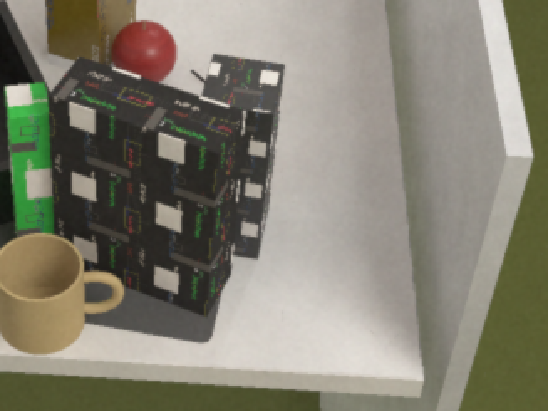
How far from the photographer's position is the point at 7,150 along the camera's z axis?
1.417 metres

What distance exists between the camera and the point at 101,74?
118.8cm

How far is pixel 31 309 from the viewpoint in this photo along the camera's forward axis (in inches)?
46.96

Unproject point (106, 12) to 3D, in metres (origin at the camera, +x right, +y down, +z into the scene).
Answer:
(-0.183, -0.211, 1.465)

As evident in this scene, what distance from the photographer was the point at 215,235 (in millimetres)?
1214

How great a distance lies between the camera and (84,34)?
4.824 ft

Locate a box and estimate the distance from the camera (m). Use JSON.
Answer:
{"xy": [31, 158], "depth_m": 1.225}

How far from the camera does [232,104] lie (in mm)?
1206

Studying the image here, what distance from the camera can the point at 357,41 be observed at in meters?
1.595

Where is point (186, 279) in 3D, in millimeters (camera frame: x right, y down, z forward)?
(-81, 69, 1259)

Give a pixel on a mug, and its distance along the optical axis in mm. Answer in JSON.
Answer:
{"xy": [46, 277], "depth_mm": 1281}

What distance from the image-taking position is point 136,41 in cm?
146.3
